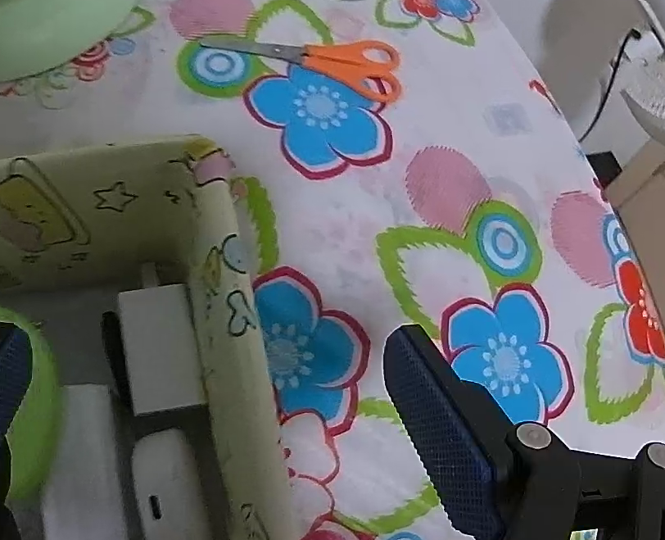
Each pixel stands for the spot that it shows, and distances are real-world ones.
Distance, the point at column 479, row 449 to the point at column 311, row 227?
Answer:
About 17.8 centimetres
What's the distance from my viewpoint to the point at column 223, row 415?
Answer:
About 13.2 centimetres
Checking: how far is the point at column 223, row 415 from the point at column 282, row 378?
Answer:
About 8.7 centimetres
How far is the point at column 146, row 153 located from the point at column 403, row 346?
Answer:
About 9.1 centimetres
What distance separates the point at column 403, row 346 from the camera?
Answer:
About 11.6 centimetres
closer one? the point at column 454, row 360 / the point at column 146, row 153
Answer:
The point at column 146, row 153
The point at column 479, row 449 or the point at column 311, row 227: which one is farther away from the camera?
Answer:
The point at column 311, row 227
